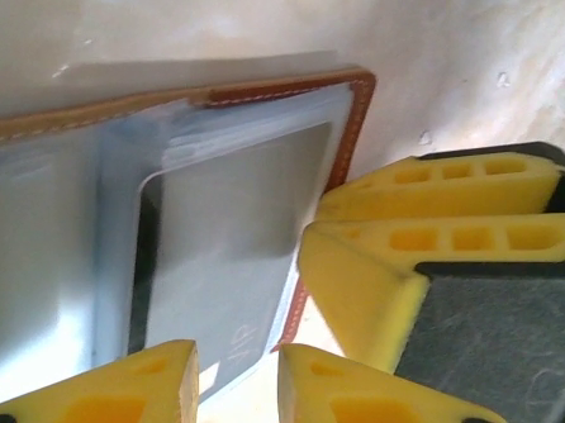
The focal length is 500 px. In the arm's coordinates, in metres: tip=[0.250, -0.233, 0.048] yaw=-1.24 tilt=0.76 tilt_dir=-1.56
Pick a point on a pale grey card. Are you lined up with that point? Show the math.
Pale grey card: at (232, 232)
Where the gripper would land if lowered vertically: (166, 291)
Error right in the image ≈ 0.019 m
Error up in the image ≈ 0.006 m
Image right, in the arm's axes = (cos(yaw), sin(yaw)) = (cos(-1.24), sin(-1.24)) = (0.325, -0.946)
Image up, in the arm's axes = (-sin(yaw), cos(yaw)) = (0.946, 0.325)
Move = error right × image right + error up × image up = 0.019 × (0.325, -0.946) + 0.006 × (0.946, 0.325) = (0.012, -0.016) m
Goal = tip + move = (0.250, -0.233) + (0.012, -0.016) = (0.262, -0.249) m
Length of the move = √(0.012² + (-0.016)²) = 0.02000 m
Lined up (within 0.02 m)? 0.02000 ≥ 0.02, so no
